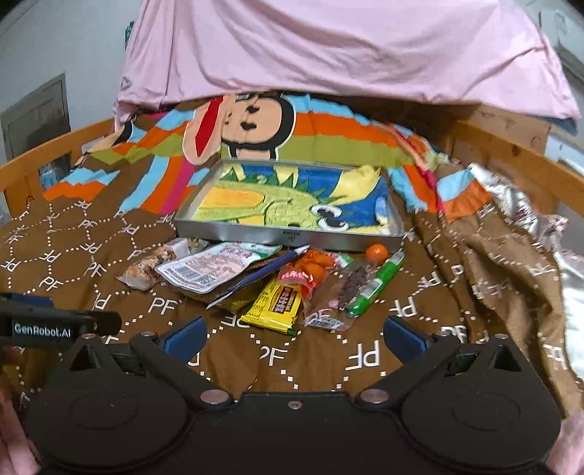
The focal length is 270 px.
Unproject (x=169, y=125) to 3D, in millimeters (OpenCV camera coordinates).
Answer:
(-363, -365, 665)

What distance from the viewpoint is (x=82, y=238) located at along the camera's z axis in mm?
351

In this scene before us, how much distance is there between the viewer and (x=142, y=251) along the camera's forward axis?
360mm

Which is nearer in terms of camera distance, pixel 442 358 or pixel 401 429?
pixel 401 429

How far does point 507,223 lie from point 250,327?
0.404m

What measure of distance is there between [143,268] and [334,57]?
70.7cm

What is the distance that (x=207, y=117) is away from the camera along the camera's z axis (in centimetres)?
64.7

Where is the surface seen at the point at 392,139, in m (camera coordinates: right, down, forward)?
(0.255, -0.296, 0.640)

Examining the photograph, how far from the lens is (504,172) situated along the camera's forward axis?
44.0 centimetres

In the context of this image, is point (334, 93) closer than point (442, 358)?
No

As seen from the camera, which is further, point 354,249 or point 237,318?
point 354,249

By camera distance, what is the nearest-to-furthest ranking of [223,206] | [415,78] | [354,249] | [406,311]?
[406,311], [354,249], [223,206], [415,78]

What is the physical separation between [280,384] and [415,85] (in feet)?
2.473

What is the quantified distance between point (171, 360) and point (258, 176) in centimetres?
55.2

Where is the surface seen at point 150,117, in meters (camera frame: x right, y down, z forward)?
(-0.489, -0.455, 0.745)

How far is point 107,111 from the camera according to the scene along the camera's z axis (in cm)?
98.9

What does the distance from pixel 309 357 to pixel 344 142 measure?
1.705ft

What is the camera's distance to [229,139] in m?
0.617

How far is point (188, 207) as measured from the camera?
1.437 ft

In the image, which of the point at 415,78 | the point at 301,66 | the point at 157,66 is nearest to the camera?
the point at 415,78

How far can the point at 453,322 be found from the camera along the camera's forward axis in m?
0.243

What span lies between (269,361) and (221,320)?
8.2 centimetres

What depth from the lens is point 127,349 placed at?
0.075m
